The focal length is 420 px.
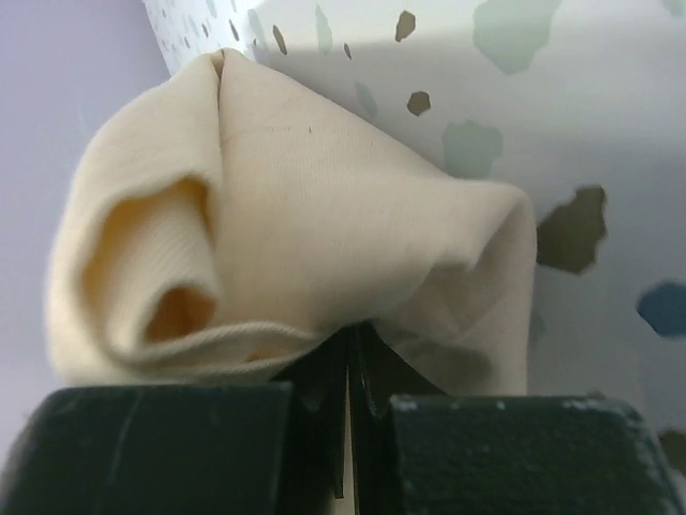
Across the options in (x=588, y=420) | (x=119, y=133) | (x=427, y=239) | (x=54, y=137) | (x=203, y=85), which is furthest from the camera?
(x=54, y=137)

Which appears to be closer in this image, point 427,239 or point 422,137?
point 427,239

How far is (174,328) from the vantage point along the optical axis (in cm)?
10.7

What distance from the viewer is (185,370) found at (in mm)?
103

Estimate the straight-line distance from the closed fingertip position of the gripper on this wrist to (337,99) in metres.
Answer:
0.08

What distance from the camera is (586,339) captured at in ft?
0.33

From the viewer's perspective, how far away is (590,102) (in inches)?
3.02

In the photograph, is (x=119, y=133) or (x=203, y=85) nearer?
(x=119, y=133)

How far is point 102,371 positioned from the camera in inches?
3.72

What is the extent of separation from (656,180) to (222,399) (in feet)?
0.26

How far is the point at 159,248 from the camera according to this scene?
0.10 meters

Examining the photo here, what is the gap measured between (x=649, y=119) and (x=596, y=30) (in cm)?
1.8

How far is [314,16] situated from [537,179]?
4.16 inches

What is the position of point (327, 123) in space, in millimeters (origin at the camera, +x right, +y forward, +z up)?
(-8, 137, 45)

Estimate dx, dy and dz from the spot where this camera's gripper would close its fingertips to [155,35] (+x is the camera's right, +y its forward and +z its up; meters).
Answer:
(-0.218, 0.319, 0.274)

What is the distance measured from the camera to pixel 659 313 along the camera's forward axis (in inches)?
3.21

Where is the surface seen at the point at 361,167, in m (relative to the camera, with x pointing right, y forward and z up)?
(0.003, 0.122, 0.028)

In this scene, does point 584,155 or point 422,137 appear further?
point 422,137

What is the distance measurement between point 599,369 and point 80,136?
59.8cm

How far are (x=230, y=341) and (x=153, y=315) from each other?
1.9 cm

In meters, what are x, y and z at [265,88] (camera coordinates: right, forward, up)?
(-0.032, 0.156, 0.065)

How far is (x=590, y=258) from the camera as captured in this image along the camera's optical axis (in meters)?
0.09

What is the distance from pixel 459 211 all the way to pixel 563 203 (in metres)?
0.02

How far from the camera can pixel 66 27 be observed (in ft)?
1.55

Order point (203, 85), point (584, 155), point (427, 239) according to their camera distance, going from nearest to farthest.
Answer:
point (584, 155), point (427, 239), point (203, 85)

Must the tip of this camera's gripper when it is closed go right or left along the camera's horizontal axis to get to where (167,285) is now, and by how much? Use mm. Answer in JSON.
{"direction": "left", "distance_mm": 42}

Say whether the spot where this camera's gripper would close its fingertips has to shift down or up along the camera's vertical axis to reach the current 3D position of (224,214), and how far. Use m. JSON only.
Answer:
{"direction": "up", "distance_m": 0.033}
